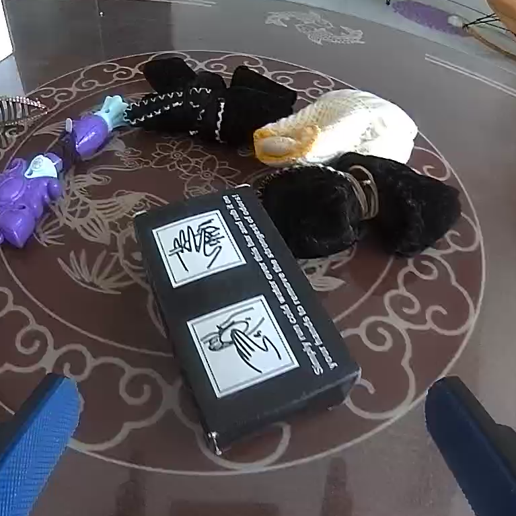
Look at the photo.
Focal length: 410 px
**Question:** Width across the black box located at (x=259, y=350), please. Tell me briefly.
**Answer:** roughly 5.7 centimeters

